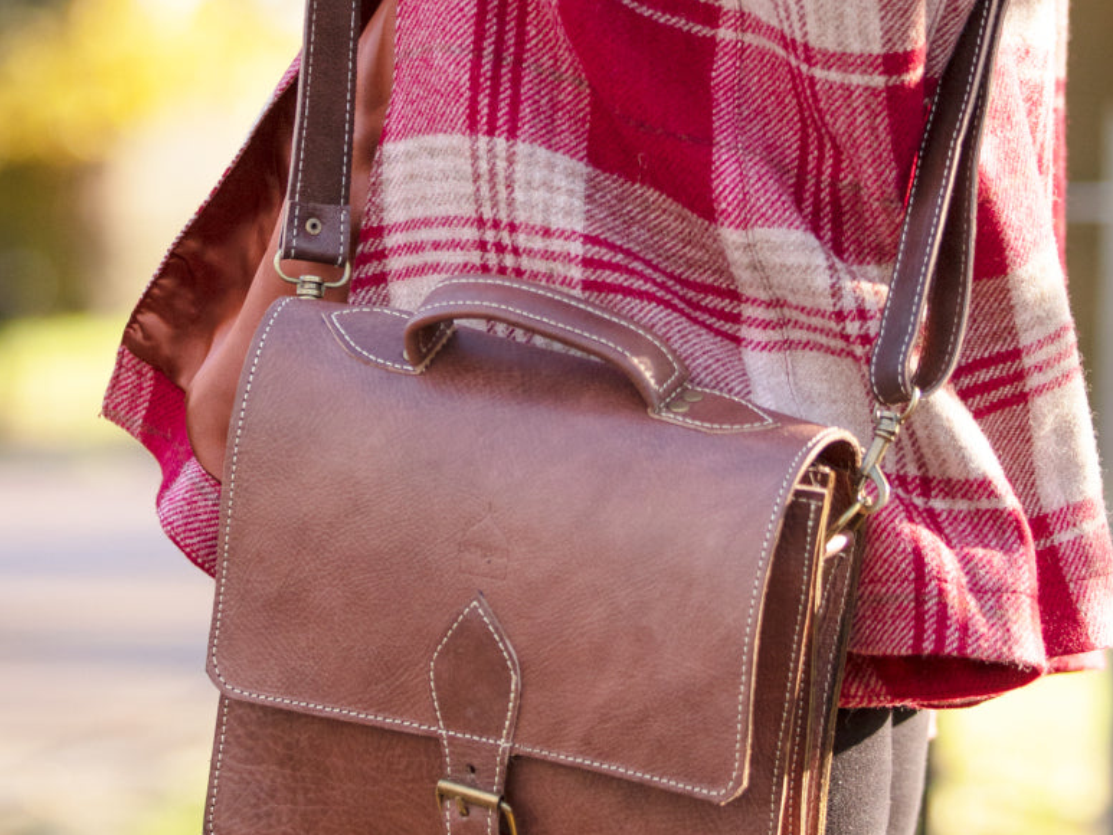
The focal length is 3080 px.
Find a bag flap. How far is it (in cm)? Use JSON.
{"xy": [506, 530], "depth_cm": 135.9}
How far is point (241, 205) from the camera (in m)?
1.553
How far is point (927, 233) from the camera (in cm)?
134.7
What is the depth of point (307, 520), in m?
1.414
